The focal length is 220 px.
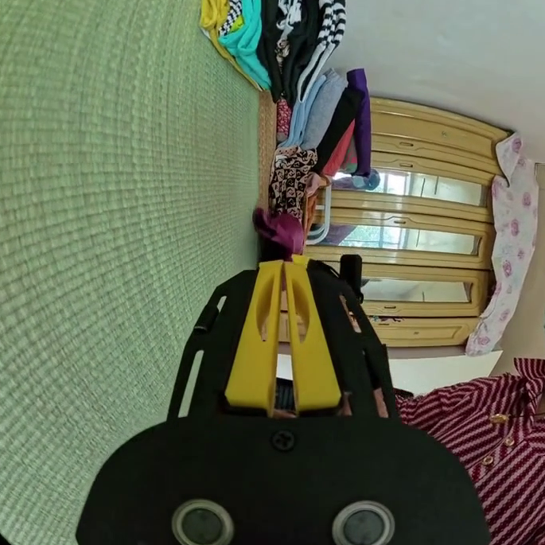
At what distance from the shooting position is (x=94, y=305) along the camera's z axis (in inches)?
5.44

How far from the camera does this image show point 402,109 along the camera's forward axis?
1023 millimetres

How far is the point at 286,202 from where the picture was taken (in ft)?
2.548

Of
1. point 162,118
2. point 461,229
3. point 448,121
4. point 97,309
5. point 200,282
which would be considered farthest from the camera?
point 461,229

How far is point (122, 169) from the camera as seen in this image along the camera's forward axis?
0.154m

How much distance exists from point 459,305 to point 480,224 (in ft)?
2.123

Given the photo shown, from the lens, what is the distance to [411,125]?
1.048 metres

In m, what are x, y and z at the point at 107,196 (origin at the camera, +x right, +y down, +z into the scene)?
(-0.132, -0.059, 0.144)

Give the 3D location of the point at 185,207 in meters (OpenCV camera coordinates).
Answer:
(-0.107, -0.080, 0.259)

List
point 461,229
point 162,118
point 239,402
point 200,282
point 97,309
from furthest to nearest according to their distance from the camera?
point 461,229
point 200,282
point 162,118
point 97,309
point 239,402

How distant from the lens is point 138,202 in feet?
0.591

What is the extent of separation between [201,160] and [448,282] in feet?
6.034

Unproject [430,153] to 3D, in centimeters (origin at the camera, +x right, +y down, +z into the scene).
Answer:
(99.9, -76.4, 109.1)

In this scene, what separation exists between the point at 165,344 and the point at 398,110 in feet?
5.314

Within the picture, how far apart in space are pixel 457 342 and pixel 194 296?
2.262m

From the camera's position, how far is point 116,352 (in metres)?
0.157

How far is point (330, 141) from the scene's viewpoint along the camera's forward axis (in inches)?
32.22

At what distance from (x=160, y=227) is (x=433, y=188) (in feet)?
5.303

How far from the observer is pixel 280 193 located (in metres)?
0.765

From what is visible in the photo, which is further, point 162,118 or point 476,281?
point 476,281

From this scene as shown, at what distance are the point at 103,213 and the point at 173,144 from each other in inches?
4.86

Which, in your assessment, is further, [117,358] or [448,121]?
[448,121]
